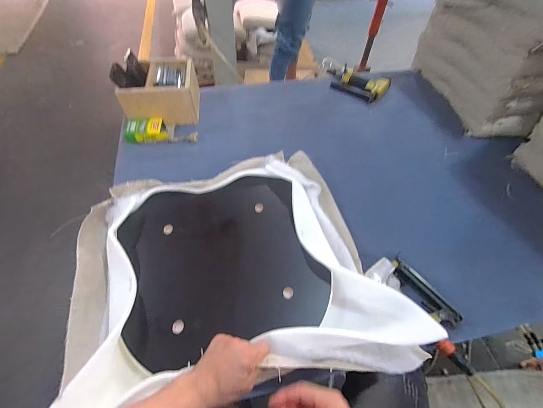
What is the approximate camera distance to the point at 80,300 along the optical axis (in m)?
0.548

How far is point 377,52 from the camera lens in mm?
1671

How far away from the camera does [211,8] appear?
4.120 ft

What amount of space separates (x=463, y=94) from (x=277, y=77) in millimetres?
885

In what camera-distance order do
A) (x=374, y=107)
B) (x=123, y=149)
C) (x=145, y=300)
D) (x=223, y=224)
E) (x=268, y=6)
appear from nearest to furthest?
(x=145, y=300), (x=223, y=224), (x=123, y=149), (x=374, y=107), (x=268, y=6)

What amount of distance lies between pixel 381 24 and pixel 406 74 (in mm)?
626

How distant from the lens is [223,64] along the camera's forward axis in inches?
52.31

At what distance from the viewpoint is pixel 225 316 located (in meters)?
0.514

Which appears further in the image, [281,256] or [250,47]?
[250,47]

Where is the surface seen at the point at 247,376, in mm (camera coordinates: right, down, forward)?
(-37, 261, 410)

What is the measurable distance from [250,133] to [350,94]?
1.408ft

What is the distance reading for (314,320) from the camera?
0.521 meters

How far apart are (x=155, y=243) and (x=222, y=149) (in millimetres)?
390

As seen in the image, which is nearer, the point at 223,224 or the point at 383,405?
the point at 383,405

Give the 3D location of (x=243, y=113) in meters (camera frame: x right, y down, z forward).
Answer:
(-0.102, -0.325, 0.972)

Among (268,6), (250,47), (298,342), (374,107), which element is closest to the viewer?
(298,342)

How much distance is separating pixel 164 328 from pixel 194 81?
724mm

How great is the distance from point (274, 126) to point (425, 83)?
68.9 cm

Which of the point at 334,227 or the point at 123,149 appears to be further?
the point at 123,149

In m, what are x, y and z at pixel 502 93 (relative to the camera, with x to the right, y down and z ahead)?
(0.691, -0.329, 0.810)

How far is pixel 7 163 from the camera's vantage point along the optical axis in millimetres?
1643

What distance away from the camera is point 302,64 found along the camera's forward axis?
2435 millimetres

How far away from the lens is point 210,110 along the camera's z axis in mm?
956
